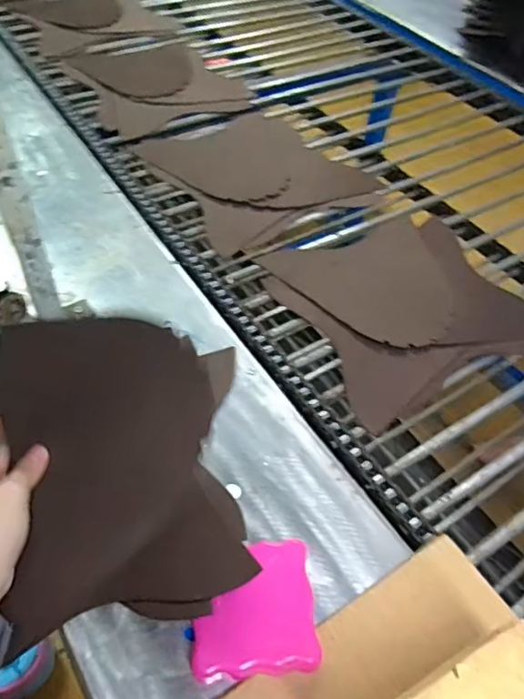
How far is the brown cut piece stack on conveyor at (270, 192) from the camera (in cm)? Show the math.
Edge pixels: (137, 148), (378, 189)
Physical size ≈ 42.2 cm
Size in pixels = √((378 - 137)² + (189 - 148)²) = 244 px
Focal length ≈ 550 px
Distance = focal length × physical size / size in pixels = 550 × 42.2 / 244 = 95.1 cm
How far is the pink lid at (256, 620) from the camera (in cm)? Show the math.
Edge pixels: (259, 542), (259, 674)
Physical size ≈ 11.5 cm
Size in pixels = 674 - 542 = 132 px
Distance = focal length × physical size / size in pixels = 550 × 11.5 / 132 = 47.9 cm
